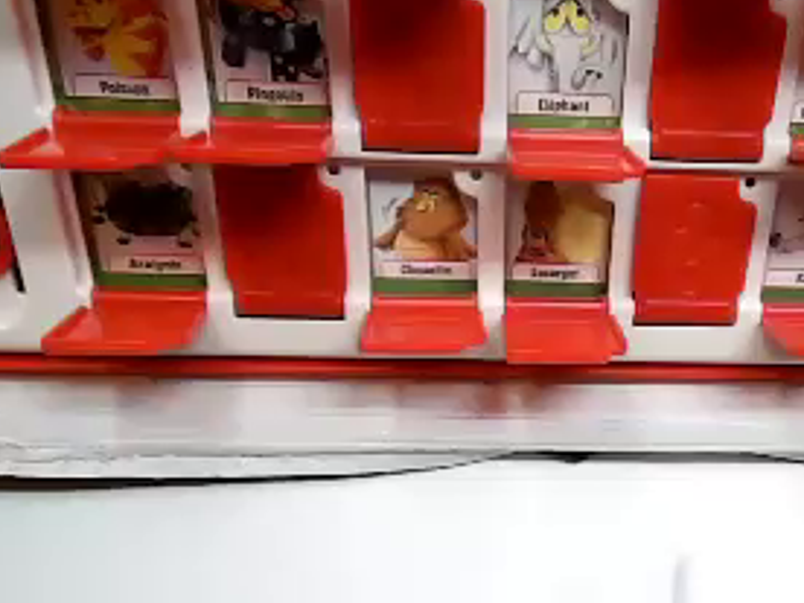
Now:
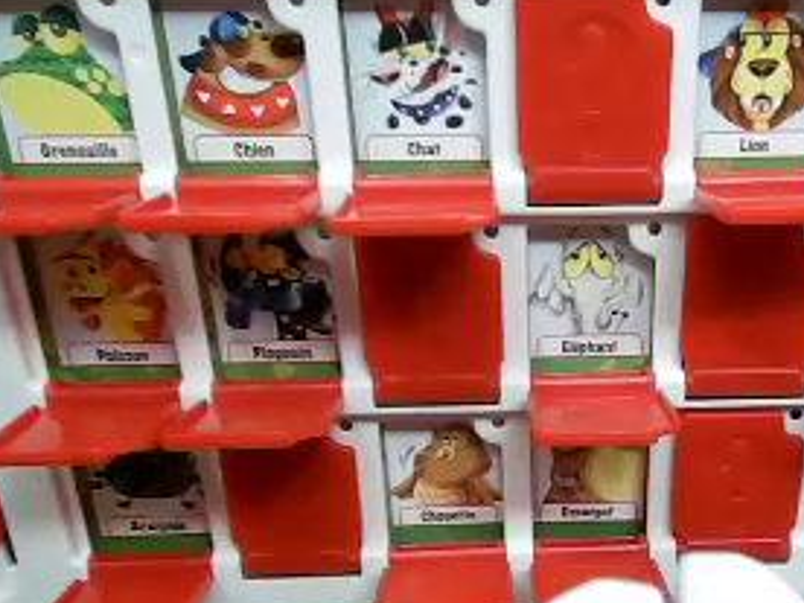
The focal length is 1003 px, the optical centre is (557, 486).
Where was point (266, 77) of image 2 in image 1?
out of view
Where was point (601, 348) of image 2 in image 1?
[575, 107]
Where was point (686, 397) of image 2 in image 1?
[650, 157]
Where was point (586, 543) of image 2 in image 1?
[553, 299]
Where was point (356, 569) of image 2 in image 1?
[340, 314]
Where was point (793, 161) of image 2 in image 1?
out of view
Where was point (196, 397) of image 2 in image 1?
[195, 128]
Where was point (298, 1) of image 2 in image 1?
out of view
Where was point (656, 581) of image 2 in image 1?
[616, 332]
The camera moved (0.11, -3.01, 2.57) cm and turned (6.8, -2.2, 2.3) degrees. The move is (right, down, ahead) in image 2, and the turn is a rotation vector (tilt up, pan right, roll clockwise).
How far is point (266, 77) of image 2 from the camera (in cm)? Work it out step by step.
Match in image 1: out of view, so can't triangulate
Depth ≈ 18.9 cm
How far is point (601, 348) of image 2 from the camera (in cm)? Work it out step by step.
Match in image 1: (575, 107)
Lens distortion: small
Without the rotation = (575, 107) rotated by (-6.8, 2.2, -2.3) degrees = (600, 236)
Disparity in y = 236 - 348 = -112 px
Pixels from centre = 236 - 486 = -250 px
Depth = (focal length × move down - pixels from centre × move ahead) / disparity = (1003 × (-3.01) - (-250) × 2.57) / (-112) = (-3019.03 - (-642.5)) / (-112) = -2376.53 / (-112) = 21.2 cm
